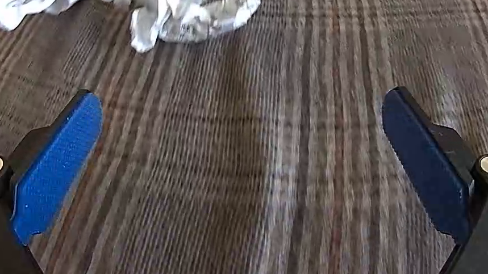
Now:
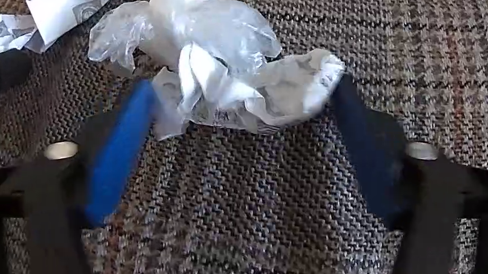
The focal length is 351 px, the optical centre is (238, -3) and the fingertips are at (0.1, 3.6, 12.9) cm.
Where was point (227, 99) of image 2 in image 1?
[188, 16]
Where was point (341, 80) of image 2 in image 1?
[258, 10]
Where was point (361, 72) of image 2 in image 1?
[270, 10]
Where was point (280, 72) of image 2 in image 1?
[222, 5]
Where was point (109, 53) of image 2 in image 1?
out of view
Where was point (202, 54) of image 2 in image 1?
out of view
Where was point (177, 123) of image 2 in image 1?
[152, 39]
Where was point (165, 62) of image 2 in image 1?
[147, 3]
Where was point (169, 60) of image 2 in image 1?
[149, 0]
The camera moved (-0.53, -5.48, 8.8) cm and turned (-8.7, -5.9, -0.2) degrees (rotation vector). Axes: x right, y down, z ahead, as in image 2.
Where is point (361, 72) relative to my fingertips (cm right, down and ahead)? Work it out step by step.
Same point in image 1: (270, 10)
Lens distortion: small
Corrected for the turn = (270, 10) rotated by (8.7, 5.9, 0.2) degrees = (307, -44)
Parallax in y = -44 - 72 = -116 px
Pixels from centre = -44 - (-3) = -41 px
Depth = (focal length * move down - pixels from centre * move ahead) / parallax = (351 * (-5.48) - (-41) * 8.8) / (-116) = (-1923.48 - (-360.8)) / (-116) = -1562.68 / (-116) = 13.5 cm
Right of the camera: about 5.0 cm
Down from the camera: about 3.1 cm
Offset = (right, down, depth) - fingertips = (5.0, 3.1, 13.5) - (0.1, 3.6, 12.9) = (4.9, -0.5, 0.6) cm
Would the fingertips close on that exact spot? maybe
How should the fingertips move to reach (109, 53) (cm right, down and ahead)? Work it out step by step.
Same point in image 1: out of view, so can't triangulate
Depth: about 12.5 cm
Right of the camera: about -4.9 cm
Down from the camera: about 2.1 cm
Offset = (right, down, depth) - fingertips = (-4.9, 2.1, 12.5) - (0.1, 3.6, 12.9) = (-5.0, -1.5, -0.4) cm
Would the fingertips close on that exact spot? maybe
